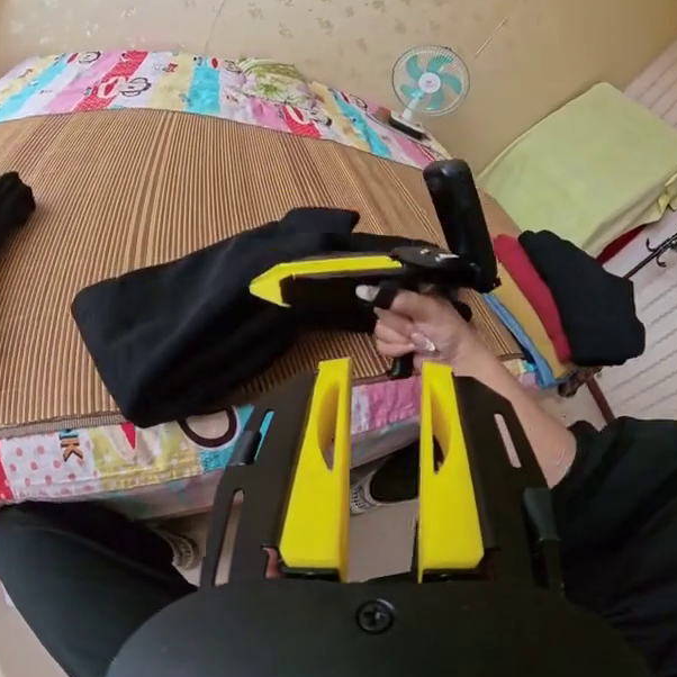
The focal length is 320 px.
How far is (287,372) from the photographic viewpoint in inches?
13.61

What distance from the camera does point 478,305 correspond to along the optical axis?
0.607 m

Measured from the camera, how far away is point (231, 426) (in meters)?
0.297

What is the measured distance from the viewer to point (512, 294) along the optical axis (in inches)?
24.89

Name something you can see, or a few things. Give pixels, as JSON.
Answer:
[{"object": "striped mat", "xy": [127, 179]}]

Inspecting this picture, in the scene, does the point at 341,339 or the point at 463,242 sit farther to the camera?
the point at 341,339

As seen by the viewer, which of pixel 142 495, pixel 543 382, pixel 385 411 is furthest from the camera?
pixel 543 382

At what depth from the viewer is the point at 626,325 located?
45.1 centimetres

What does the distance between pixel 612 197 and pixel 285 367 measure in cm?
219.3

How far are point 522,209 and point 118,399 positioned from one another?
232.6 cm

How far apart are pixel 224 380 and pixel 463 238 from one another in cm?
26.3

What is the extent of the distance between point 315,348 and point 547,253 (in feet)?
1.836

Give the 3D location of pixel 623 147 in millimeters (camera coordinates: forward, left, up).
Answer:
(1277, -1726, 1310)

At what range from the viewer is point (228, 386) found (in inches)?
11.85

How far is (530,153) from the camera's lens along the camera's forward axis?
1747 millimetres

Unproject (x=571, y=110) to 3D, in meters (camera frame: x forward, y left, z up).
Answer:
(1.502, -1.524, 1.679)

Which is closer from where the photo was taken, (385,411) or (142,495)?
(142,495)

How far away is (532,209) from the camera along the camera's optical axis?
69.99 inches
